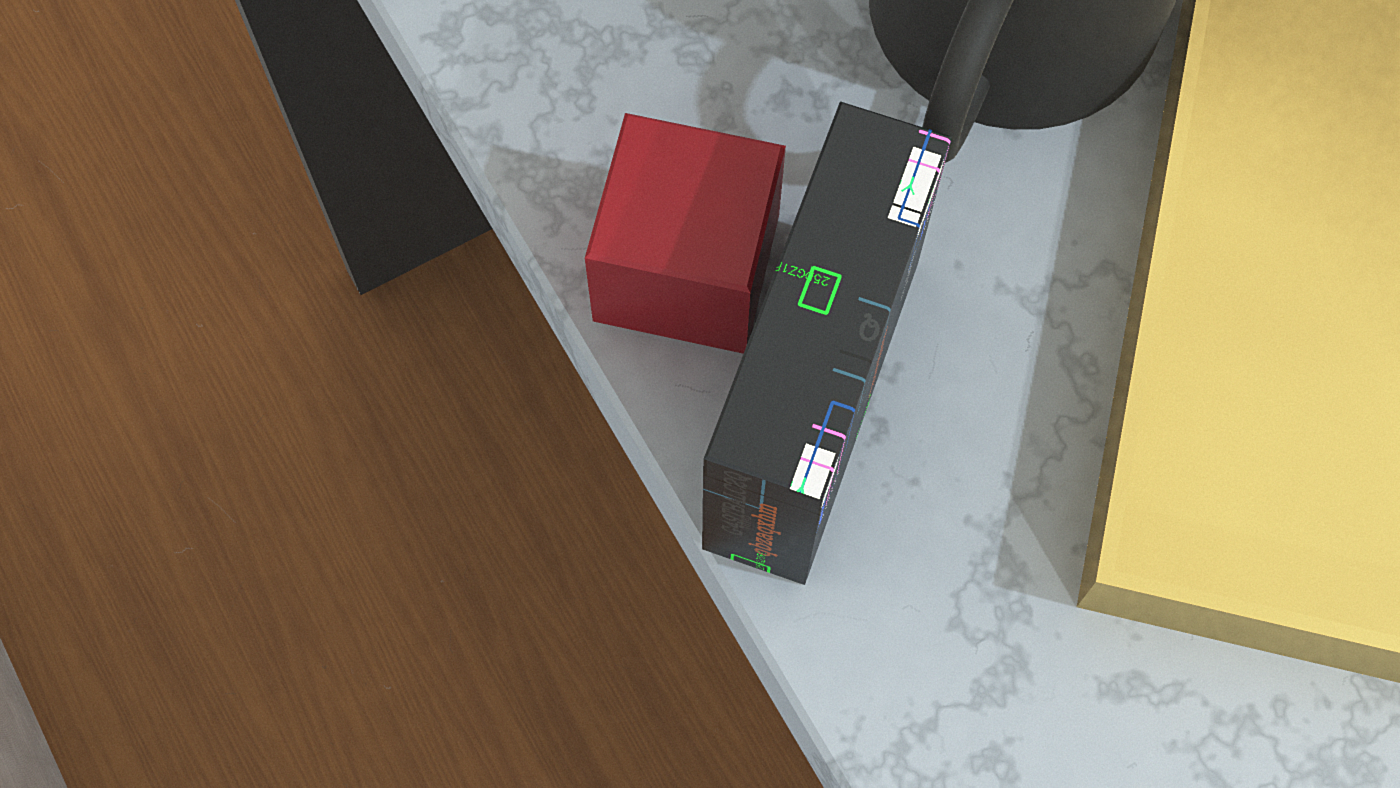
1. distance camera the mug @ (1026, 61)
48.9 cm
2. Guess how far the point at (677, 173) is from the lens.
47.0 cm
3. How far away does the cube @ (684, 232) sit from the point where this was shot?
46.4 cm
